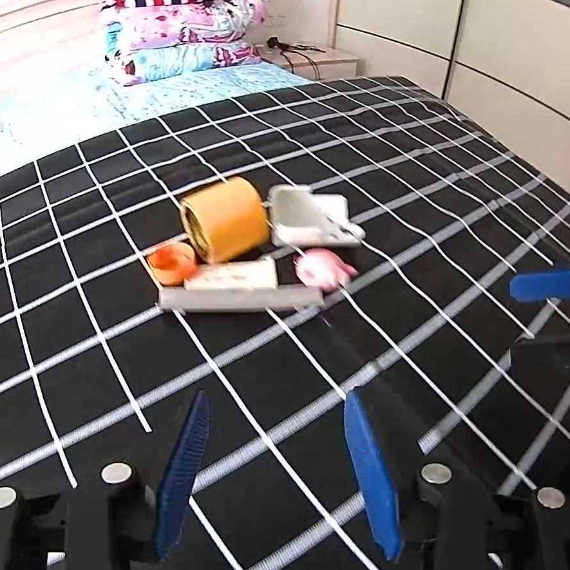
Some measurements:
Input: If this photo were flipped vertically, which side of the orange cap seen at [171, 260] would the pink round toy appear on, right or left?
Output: right
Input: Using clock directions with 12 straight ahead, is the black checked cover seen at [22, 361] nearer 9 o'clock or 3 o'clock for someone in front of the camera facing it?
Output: 3 o'clock
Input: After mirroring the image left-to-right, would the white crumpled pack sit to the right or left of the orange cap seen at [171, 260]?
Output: left
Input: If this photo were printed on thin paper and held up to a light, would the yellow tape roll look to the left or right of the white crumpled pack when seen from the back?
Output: right
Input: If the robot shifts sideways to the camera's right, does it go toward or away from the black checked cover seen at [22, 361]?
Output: away from
